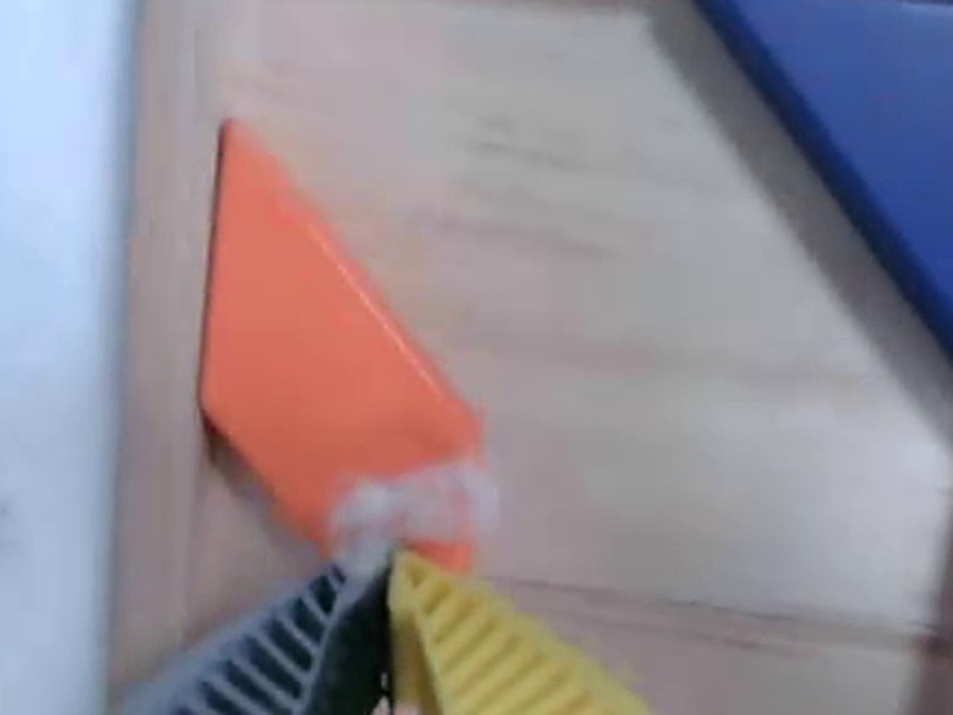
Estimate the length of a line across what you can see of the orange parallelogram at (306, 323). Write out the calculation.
True span: about 2.6 cm
Opposite edges: (201, 405), (365, 278)
Span in pixels = sqrt((365 - 201)^2 + (405 - 278)^2) = 207 px
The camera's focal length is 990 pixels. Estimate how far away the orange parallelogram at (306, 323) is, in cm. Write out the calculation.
Depth = focal length * true span / span in pixels = 990 * 2.6 / 207 = 12.4 cm
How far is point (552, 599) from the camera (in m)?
0.13
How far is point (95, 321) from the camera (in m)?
0.12
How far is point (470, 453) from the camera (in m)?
0.13
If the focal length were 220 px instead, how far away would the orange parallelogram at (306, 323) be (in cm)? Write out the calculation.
Depth = focal length * true span / span in pixels = 220 * 2.6 / 207 = 2.8 cm
